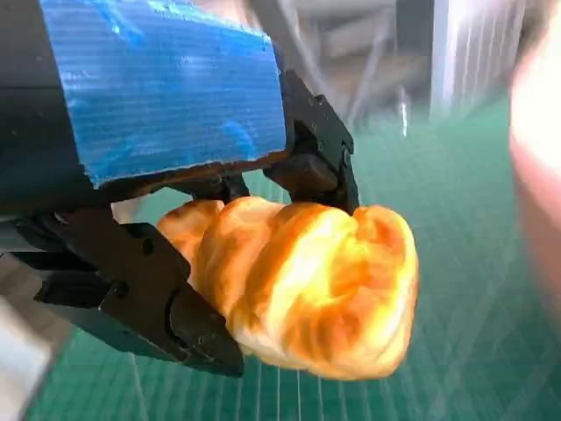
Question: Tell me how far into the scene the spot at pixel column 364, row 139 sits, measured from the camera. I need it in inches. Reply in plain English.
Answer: The depth of the spot at pixel column 364, row 139 is 12.6 in.

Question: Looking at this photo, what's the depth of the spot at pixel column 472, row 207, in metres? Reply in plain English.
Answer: The spot at pixel column 472, row 207 appears at a camera distance of 0.220 m.

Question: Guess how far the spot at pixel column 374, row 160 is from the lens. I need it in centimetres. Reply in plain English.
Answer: The estimated depth of the spot at pixel column 374, row 160 from the camera is 28.9 cm.

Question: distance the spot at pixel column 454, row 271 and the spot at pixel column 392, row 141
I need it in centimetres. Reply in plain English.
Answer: The real-world distance between the spot at pixel column 454, row 271 and the spot at pixel column 392, row 141 is approximately 15.3 cm.

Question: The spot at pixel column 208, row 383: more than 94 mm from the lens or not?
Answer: Yep.

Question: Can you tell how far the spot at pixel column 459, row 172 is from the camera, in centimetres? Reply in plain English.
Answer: The camera sees the spot at pixel column 459, row 172 at a depth of 25.1 cm.

